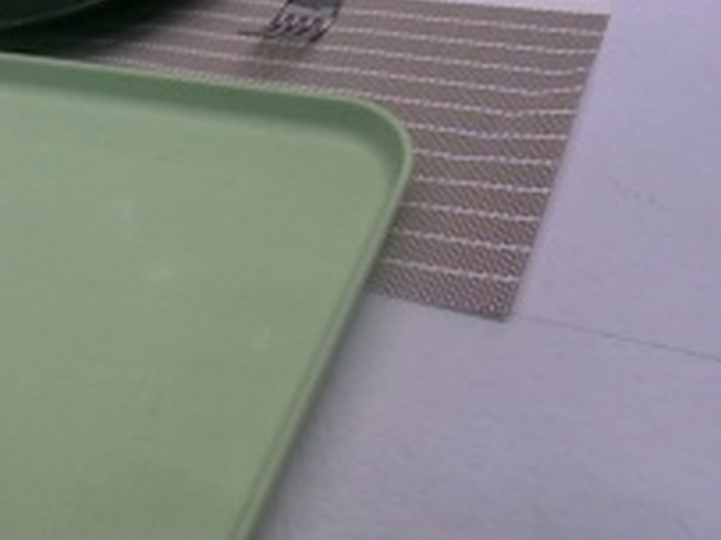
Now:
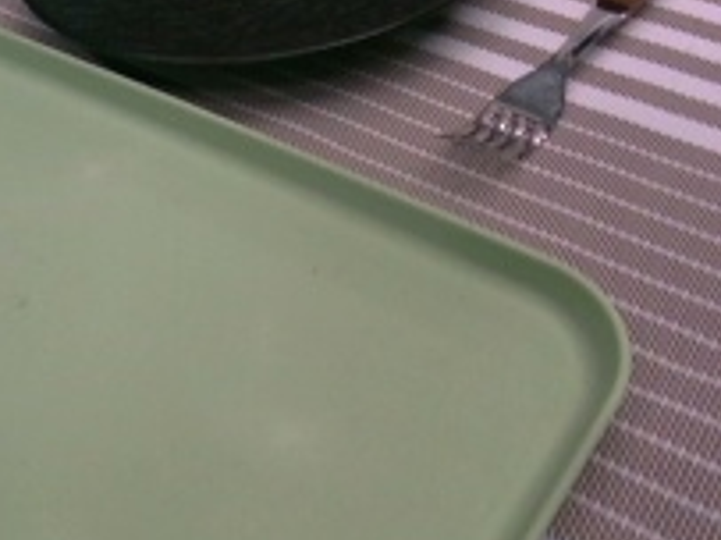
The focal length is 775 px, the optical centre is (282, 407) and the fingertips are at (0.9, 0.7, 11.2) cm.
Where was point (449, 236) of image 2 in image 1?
[261, 104]
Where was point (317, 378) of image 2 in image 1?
[176, 231]
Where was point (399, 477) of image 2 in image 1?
[252, 282]
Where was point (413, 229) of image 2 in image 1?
[233, 107]
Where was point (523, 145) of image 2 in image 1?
[314, 31]
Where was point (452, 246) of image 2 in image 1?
[266, 112]
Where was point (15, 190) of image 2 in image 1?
out of view
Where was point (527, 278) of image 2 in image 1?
[329, 120]
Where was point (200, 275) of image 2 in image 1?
[67, 183]
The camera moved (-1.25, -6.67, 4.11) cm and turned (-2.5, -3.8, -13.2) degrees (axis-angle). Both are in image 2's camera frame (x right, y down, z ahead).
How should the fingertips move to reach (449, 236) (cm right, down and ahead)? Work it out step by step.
In image 1: (261, 104)
Lens distortion: small
Corrected for the turn = (261, 104) rotated by (2.5, 3.8, 13.2) degrees = (387, 73)
Shift in y = 73 - 236 = -163 px
Pixels from centre = 73 - 407 = -334 px
Depth = (focal length × move down - pixels from centre × move ahead) / shift = (775 × (-6.67) - (-334) × 4.11) / (-163) = (-5169.25 - (-1372.74)) / (-163) = -3796.51 / (-163) = 23.3 cm
Right of the camera = (x - centre x) × depth / focal length = (449 - 282) × 23.3 / 775 = 5.0 cm
Down from the camera = (y - centre y) × depth / focal length = (236 - 407) × 23.3 / 775 = -5.1 cm
From the fingertips = (right, down, depth) - fingertips = (5.0, -5.1, 23.3) - (0.9, 0.7, 11.2) = (4.1, -5.8, 12.1) cm
Between the fingers? no
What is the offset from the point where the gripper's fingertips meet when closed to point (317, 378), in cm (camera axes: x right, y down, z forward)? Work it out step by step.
In image 1: (176, 231)
Lens distortion: small
Corrected for the turn = (176, 231) rotated by (2.5, 3.8, 13.2) degrees = (274, 182)
Shift in y = 182 - 378 = -196 px
Pixels from centre = 182 - 407 = -225 px
Depth = (focal length × move down - pixels from centre × move ahead) / shift = (775 × (-6.67) - (-225) × 4.11) / (-196) = (-5169.25 - (-924.75)) / (-196) = -4244.5 / (-196) = 21.7 cm
Right of the camera = (x - centre x) × depth / focal length = (317 - 282) × 21.7 / 775 = 1.0 cm
Down from the camera = (y - centre y) × depth / focal length = (378 - 407) × 21.7 / 775 = -0.8 cm
From the fingertips = (right, down, depth) - fingertips = (1.0, -0.8, 21.7) - (0.9, 0.7, 11.2) = (0.1, -1.5, 10.5) cm
Between the fingers? no
